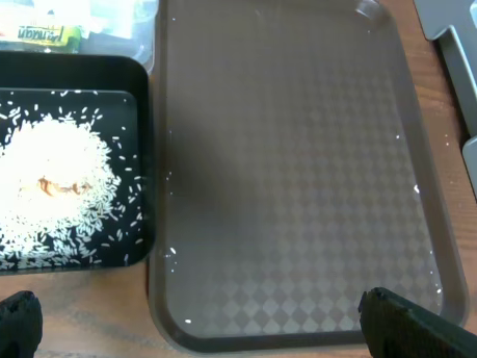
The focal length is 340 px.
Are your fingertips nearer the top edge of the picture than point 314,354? Yes.
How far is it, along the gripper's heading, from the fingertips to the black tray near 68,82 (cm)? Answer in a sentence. To be level with the black tray near 68,82, the gripper must still advance 25.8 centimetres.
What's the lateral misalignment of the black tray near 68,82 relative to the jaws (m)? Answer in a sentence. The left/right gap between the gripper fingers and the black tray near 68,82 measures 0.124 metres to the left.
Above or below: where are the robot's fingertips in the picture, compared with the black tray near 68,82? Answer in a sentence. The robot's fingertips appear below the black tray near 68,82 in the picture.
